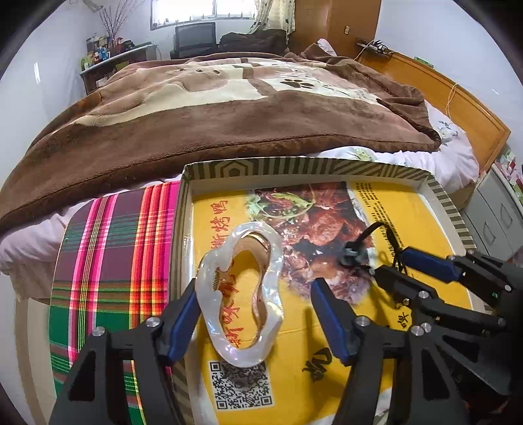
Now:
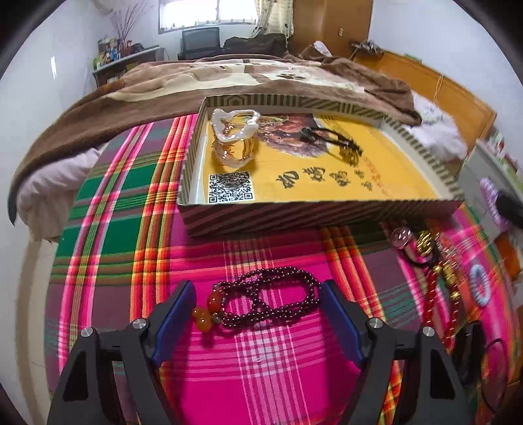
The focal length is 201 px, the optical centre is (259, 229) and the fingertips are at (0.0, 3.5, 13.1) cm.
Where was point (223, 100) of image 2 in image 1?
[213, 170]
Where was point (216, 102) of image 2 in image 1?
[203, 173]
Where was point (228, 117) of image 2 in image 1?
[224, 267]
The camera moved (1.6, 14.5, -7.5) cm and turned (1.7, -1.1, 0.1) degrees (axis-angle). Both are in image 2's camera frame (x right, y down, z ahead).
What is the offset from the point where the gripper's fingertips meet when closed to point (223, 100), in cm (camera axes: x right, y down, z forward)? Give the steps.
Match in image 1: (213, 170)
Lens distortion: too large to triangulate
Depth ≈ 25.6 cm
Right of the camera ≈ -5.5 cm
Down from the camera ≈ -19.5 cm
From the fingertips = (right, down, depth) − fingertips = (-5.5, -19.5, 25.6) − (0.0, 3.5, 13.1) = (-5.5, -23.0, 12.5) cm
Between the fingers? no
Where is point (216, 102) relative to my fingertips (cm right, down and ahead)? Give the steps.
Match in image 1: (203, 173)
Lens distortion: too large to triangulate
Depth ≈ 25.6 cm
Right of the camera ≈ -6.4 cm
Down from the camera ≈ -19.2 cm
From the fingertips = (right, down, depth) − fingertips = (-6.4, -19.2, 25.6) − (0.0, 3.5, 13.1) = (-6.4, -22.7, 12.5) cm
Between the fingers? no
